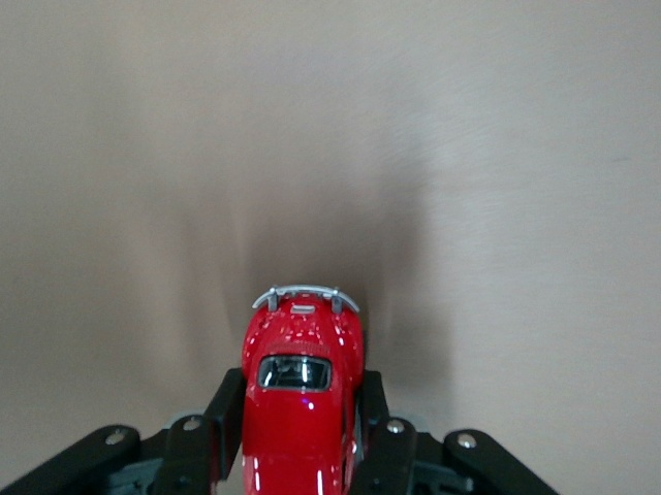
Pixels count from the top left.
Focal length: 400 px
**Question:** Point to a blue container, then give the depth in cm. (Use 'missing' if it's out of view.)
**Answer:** missing

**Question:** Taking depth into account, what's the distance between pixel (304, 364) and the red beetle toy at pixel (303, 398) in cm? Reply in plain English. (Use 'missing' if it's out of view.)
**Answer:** Taking depth into account, pixel (304, 364) and the red beetle toy at pixel (303, 398) are 1.1 cm apart.

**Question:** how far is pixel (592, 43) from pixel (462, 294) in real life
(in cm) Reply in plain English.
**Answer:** As the crow flies, pixel (462, 294) to pixel (592, 43) is 9.9 cm.

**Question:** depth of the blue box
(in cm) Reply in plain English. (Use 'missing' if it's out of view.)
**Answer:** missing

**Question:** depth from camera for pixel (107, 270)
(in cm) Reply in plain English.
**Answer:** The photo places pixel (107, 270) at a depth of 16.8 cm.

